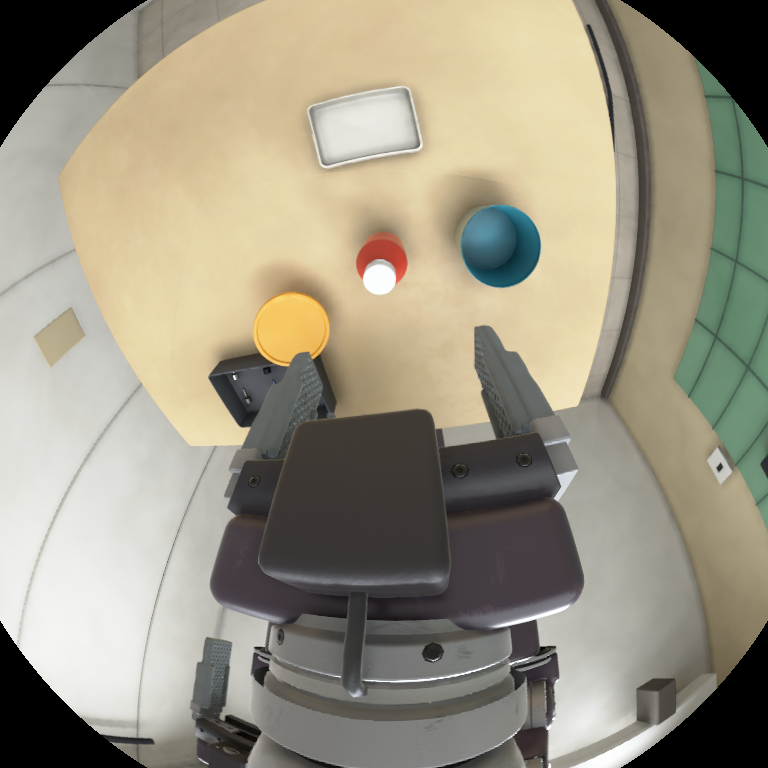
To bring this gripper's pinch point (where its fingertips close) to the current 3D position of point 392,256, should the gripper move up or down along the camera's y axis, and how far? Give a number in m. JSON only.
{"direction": "up", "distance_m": 0.106}

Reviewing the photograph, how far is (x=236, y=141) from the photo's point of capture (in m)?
0.213

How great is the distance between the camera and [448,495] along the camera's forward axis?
0.201 feet

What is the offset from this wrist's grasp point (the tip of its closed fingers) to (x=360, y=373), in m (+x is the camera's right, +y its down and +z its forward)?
(-0.044, -0.002, 0.289)

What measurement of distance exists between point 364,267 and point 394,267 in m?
0.029

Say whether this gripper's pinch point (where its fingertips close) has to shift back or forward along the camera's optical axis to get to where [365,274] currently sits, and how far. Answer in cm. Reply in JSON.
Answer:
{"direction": "forward", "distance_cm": 5.8}

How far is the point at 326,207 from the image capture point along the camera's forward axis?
0.932 feet

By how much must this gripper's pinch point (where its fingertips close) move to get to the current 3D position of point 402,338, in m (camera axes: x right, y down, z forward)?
(0.022, -0.053, 0.245)

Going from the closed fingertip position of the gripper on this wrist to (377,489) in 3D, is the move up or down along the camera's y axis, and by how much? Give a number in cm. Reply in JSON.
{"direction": "down", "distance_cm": 3.3}

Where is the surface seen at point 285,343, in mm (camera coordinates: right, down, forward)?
(-132, -54, 346)

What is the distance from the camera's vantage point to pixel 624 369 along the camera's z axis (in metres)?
1.283

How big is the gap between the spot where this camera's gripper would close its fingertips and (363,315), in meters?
0.241

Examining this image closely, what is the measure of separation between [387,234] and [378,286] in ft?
0.347

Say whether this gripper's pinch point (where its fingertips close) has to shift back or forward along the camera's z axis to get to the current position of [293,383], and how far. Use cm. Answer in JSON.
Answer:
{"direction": "back", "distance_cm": 2.6}

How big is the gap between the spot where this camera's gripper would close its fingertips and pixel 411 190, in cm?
24.7

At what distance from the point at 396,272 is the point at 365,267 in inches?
1.19

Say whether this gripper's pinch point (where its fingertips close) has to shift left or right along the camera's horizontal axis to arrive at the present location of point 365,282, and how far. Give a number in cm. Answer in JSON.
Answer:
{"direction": "left", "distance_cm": 2.1}

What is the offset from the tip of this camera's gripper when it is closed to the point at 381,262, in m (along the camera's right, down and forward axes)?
(-0.008, -0.088, 0.057)

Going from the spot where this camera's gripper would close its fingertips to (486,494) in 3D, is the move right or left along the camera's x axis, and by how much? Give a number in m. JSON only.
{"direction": "right", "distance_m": 0.019}

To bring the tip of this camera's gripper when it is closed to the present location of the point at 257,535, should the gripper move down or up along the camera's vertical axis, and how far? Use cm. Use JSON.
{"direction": "down", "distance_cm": 5.5}
